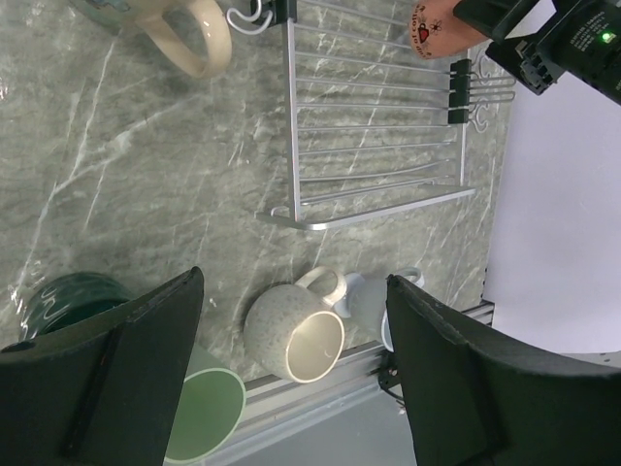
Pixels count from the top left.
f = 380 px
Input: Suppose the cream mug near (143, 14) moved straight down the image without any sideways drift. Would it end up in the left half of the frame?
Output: Yes.
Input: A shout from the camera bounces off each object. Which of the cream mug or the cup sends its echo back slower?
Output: The cup.
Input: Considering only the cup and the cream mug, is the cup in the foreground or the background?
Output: The background.
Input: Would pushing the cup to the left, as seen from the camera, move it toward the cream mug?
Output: Yes.
